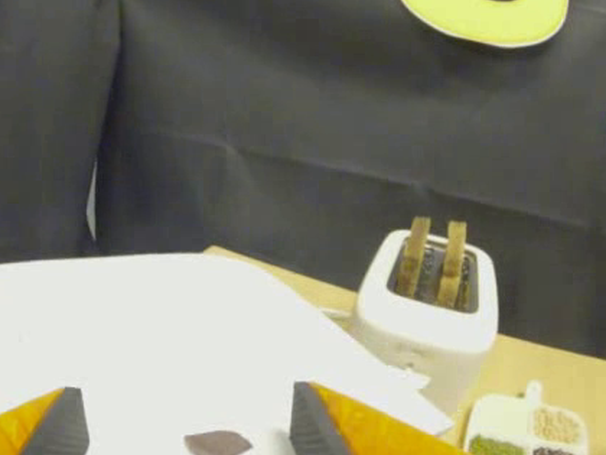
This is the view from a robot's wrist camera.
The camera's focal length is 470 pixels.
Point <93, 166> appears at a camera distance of 69 centimetres.
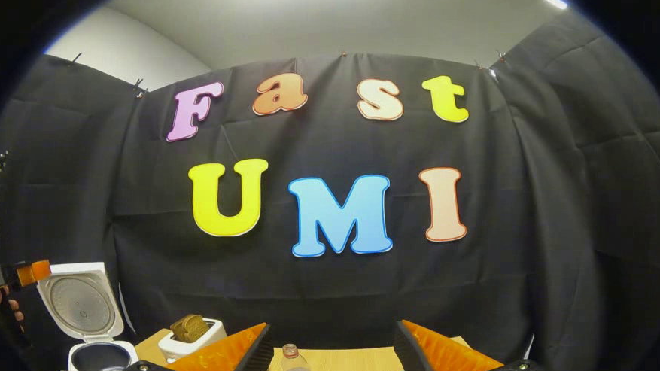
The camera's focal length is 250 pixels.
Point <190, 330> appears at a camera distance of 42 centimetres.
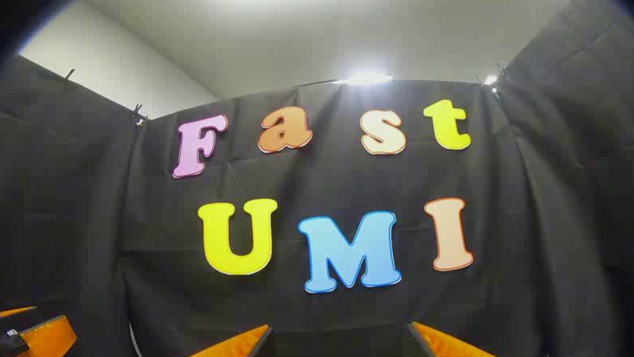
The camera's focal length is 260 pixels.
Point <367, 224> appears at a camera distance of 88 centimetres.
